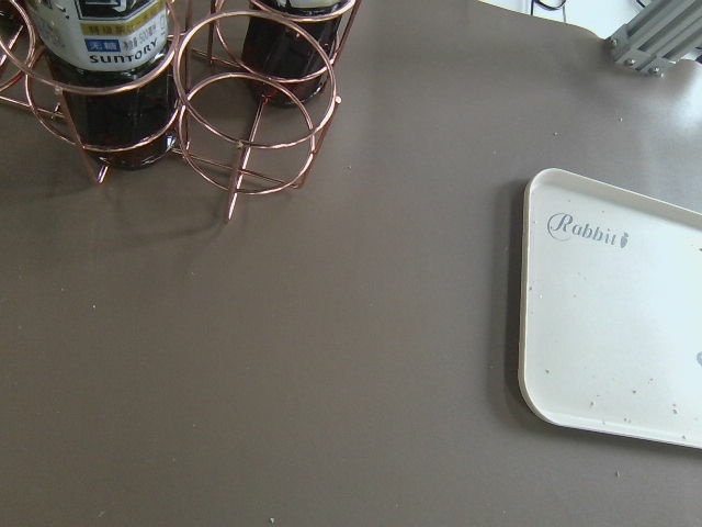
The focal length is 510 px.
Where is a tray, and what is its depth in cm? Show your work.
Pixel: (610, 346)
Edges: (609, 432), (617, 187)
Span in pixels = √((617 - 609)² + (432 - 187)²) = 245 px
Actual span ≈ 22.0 cm
Depth = focal length × actual span / span in pixels = 510 × 22.0 / 245 = 45.8 cm
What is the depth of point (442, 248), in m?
0.413
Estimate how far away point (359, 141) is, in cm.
41.8
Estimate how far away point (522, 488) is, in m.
0.377
